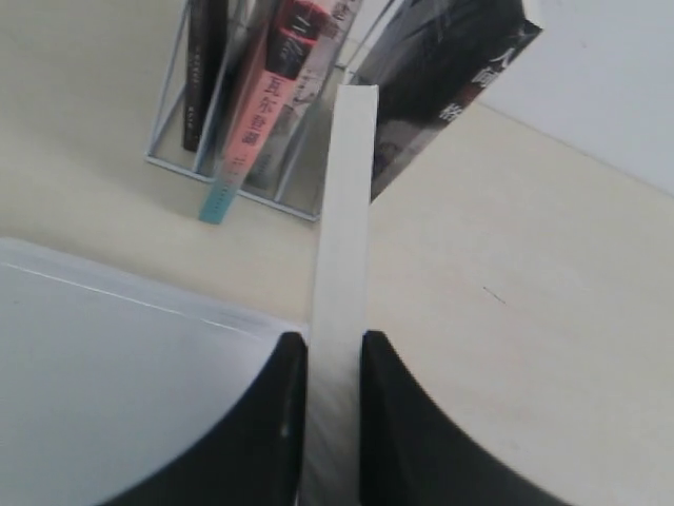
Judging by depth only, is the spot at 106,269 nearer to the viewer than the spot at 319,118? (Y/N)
Y.
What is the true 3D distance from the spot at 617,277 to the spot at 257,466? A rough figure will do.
I get 510 mm.
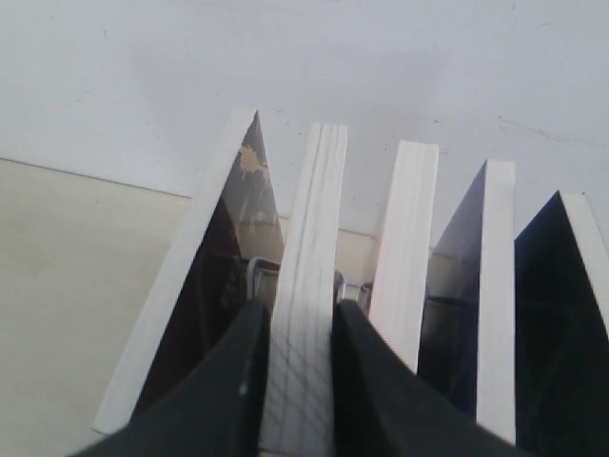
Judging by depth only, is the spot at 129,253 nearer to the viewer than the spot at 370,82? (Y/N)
N.
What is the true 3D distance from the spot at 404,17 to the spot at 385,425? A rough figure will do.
I get 242 mm.
